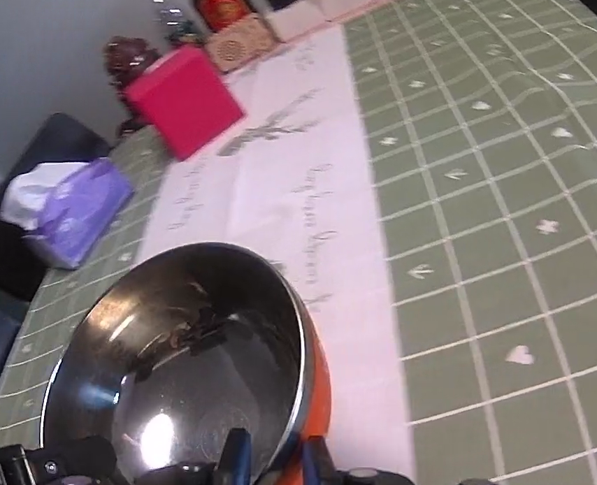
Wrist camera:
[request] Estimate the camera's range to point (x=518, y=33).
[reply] 0.554 m
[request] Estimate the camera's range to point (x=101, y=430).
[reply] 0.197 m
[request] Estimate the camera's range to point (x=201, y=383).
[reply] 0.203 m
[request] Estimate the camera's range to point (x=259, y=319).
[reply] 0.202 m
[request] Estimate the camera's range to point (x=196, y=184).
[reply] 0.664 m
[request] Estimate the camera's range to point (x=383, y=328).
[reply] 0.354 m
